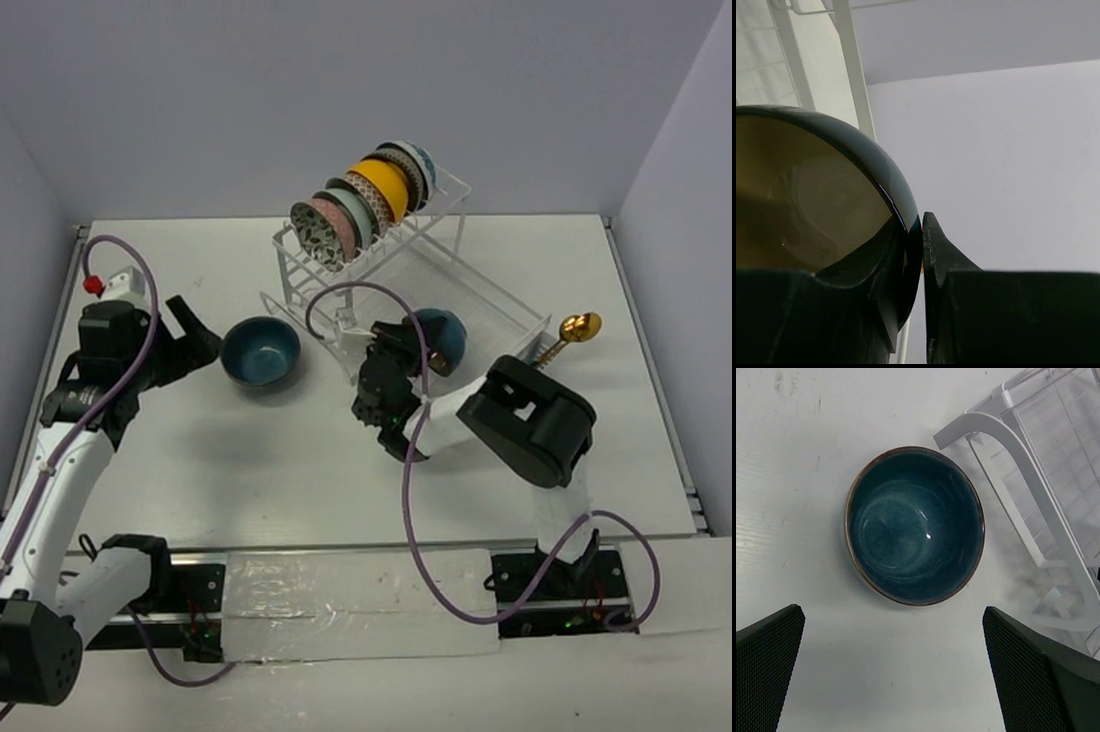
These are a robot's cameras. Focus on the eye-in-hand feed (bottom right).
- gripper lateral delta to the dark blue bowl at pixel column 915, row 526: Right: 1.4 cm
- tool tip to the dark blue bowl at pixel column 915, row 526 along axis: 18.0 cm
